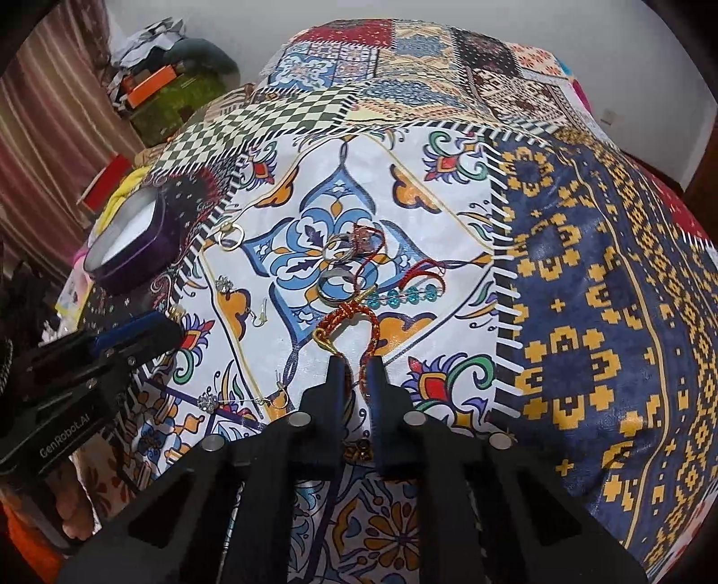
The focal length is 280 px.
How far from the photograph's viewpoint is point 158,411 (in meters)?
0.120

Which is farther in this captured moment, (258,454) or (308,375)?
(308,375)

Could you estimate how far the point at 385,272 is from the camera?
0.149 metres

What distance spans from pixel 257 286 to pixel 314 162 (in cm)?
9.3

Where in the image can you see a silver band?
(336, 287)

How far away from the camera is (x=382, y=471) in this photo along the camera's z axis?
0.066 metres

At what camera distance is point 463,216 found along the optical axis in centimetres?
14.9

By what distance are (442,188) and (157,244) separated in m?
0.201

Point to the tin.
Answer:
(130, 247)

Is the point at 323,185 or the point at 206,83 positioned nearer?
the point at 323,185

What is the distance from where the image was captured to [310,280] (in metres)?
0.151

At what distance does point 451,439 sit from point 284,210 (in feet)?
0.539

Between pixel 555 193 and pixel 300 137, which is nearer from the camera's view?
pixel 555 193

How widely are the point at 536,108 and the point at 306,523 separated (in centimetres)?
59.4

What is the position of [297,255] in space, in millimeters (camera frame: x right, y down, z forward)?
(-31, -25, 164)

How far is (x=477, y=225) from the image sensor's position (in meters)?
0.146

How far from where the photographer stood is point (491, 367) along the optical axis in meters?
0.101

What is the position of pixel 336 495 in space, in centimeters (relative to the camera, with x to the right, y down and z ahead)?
(-0.5, 8.3, 9.5)

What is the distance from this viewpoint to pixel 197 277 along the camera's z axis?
0.166 m
